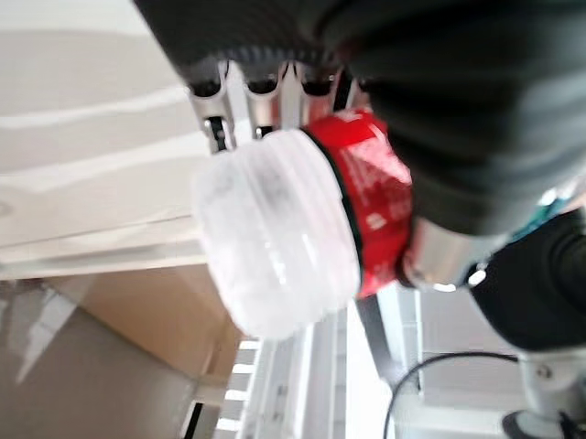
How far back from the lens is the point at (436, 206) (inches)? Digits only.

2.6

Which is farther away in this picture, the point at (34, 25) or the point at (22, 157)?

point at (22, 157)

how far the point at (311, 264) from the point at (34, 25)
Answer in inches. Digits only.

12.9

The point at (374, 191) — depth (inches)? Digits only.

3.7

